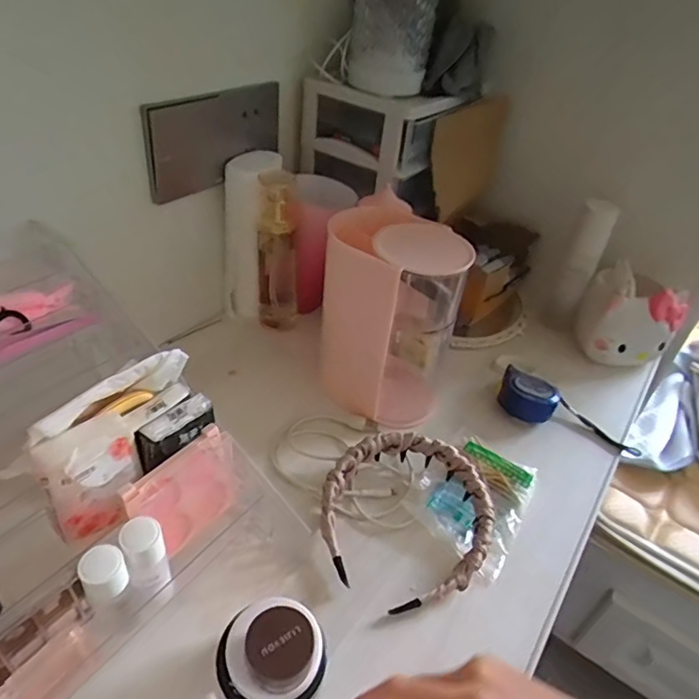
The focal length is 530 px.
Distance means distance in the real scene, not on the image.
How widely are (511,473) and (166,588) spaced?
297 mm

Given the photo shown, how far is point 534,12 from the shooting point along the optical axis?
0.573 meters

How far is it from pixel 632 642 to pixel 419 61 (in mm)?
1023

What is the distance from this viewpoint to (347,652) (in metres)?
0.363

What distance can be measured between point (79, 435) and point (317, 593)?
203 millimetres

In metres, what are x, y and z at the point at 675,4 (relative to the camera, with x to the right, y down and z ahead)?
(0.184, -0.194, 0.299)

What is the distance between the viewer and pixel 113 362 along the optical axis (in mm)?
469

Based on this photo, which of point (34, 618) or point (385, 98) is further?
point (385, 98)

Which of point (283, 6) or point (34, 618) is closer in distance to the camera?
point (34, 618)

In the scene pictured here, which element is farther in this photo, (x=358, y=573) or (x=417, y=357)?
(x=417, y=357)

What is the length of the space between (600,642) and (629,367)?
0.650 metres

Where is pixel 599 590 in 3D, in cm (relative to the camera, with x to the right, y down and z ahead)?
(44.8, 43.1, 95.1)

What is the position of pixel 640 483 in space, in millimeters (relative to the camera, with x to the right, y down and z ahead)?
(539, 249, 984)

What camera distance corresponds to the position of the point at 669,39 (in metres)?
0.311

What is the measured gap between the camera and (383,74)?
562 mm

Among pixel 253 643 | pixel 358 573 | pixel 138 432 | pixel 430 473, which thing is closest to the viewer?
pixel 253 643

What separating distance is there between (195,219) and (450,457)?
369 mm

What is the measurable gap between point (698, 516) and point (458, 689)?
0.898 m

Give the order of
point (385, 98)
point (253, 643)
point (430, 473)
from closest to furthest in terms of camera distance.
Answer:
point (253, 643) < point (430, 473) < point (385, 98)

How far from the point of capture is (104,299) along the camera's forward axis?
1.287ft

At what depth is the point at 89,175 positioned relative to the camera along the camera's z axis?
0.617 meters

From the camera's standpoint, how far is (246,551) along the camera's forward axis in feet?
1.340

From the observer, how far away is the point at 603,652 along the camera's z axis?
1.012 metres
